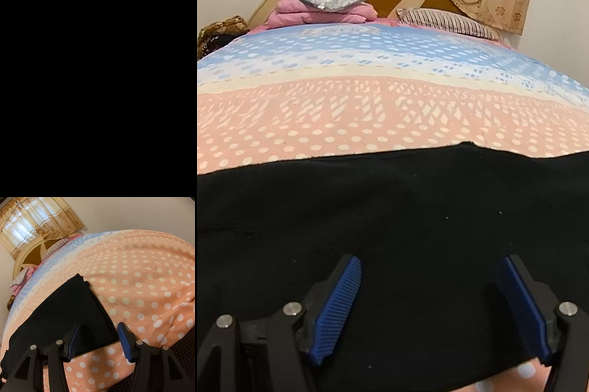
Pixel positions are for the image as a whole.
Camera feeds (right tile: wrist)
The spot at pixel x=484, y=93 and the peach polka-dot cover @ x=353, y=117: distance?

about 9.6 inches

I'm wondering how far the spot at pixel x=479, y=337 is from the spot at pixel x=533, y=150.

about 8.5 inches

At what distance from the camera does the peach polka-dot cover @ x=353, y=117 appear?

about 10.3 inches

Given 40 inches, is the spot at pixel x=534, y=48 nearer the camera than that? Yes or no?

no

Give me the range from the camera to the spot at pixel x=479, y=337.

about 3.9 inches

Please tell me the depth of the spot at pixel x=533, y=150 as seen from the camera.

about 9.6 inches

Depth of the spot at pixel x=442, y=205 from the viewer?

about 5.8 inches

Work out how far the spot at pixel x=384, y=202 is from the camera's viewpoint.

about 5.6 inches

